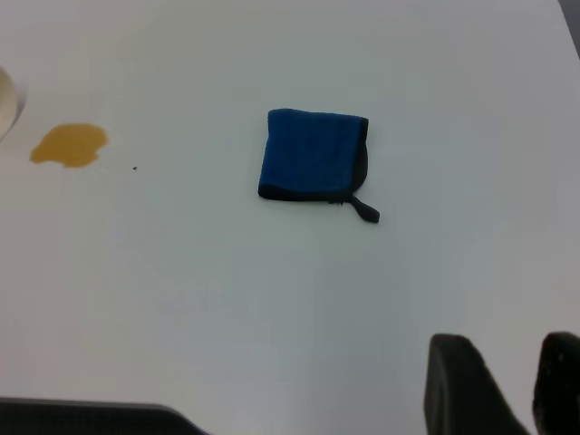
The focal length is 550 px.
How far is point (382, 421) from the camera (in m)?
0.45
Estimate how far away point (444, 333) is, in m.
0.49
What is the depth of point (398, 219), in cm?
55.1
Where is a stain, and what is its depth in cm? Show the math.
Position in the image: (71, 145)
Edge pixels: (38, 145), (104, 145)
Span in the image = 104 - 38 = 66 px
Physical span ~ 7.1 cm
Depth = focal length * physical span / span in the image = 550 * 7.1 / 66 = 59.2 cm
